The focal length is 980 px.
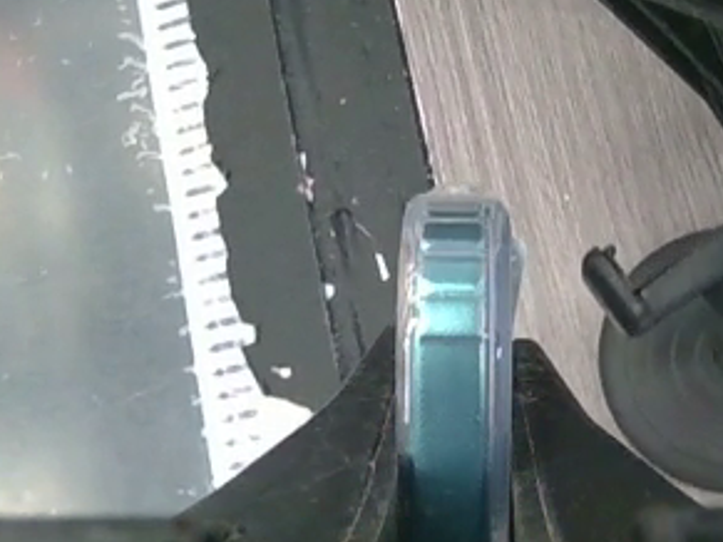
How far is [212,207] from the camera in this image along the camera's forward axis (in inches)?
18.92

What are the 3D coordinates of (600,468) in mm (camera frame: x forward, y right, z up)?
(88, 22, -18)

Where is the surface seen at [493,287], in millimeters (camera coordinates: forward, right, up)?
(95, 13, -2)

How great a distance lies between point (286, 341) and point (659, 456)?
176 mm

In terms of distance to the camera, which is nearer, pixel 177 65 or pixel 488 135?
pixel 488 135

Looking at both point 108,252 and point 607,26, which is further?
point 108,252

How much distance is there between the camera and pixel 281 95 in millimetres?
477

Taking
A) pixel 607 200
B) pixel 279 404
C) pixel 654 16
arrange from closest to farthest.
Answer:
pixel 654 16, pixel 607 200, pixel 279 404

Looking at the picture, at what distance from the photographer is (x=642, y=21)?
239 mm

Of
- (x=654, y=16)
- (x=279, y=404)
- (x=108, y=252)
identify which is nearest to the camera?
(x=654, y=16)

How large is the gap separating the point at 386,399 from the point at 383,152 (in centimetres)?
35.7

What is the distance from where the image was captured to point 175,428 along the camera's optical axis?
0.471 meters

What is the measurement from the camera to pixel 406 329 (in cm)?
9.5

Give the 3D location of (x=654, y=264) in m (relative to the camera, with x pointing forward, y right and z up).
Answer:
(0.416, 0.129, 0.003)

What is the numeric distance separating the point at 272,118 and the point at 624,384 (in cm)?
20.9

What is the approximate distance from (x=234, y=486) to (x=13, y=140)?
0.466 meters

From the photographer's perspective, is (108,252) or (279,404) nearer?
(279,404)

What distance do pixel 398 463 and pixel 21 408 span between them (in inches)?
17.14

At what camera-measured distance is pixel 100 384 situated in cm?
48.4

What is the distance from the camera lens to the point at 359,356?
1.479ft

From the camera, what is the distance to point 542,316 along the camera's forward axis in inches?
16.98

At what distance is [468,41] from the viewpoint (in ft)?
1.503

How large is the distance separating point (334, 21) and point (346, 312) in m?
0.143
